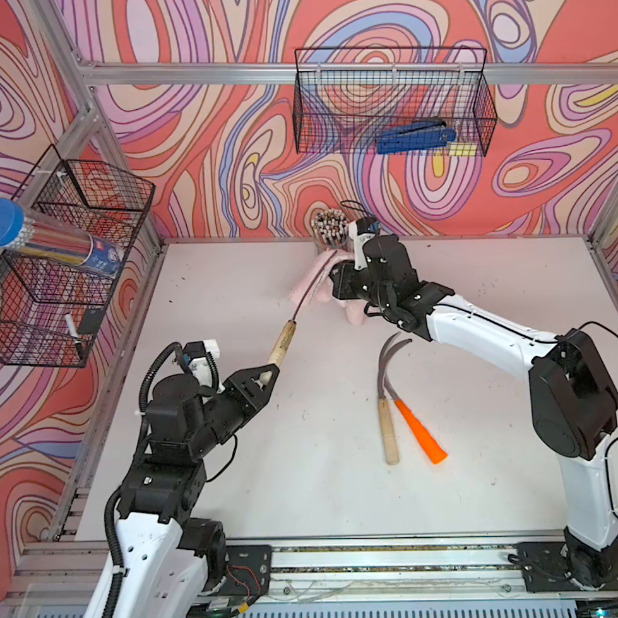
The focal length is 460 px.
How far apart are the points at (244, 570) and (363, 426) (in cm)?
30.9
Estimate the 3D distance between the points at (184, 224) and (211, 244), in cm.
8.6
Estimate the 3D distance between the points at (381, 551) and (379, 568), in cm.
2.6
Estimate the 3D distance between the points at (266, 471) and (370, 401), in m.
0.241
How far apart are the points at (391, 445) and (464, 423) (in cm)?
15.7
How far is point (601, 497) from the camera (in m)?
0.595
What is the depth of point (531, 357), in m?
0.544
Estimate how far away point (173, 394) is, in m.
0.572
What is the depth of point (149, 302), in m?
1.104
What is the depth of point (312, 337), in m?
1.033
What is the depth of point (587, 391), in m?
0.551
